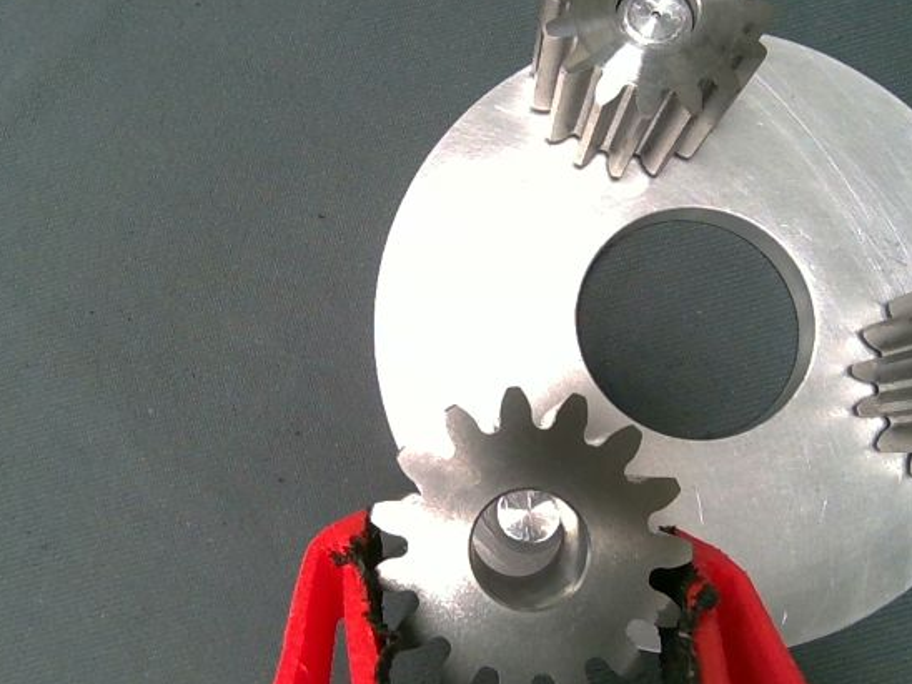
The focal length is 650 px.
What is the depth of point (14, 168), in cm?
15.1
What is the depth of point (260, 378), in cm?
14.4
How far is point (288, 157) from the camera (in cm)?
15.0
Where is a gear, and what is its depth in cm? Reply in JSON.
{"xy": [643, 65], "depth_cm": 11.5}
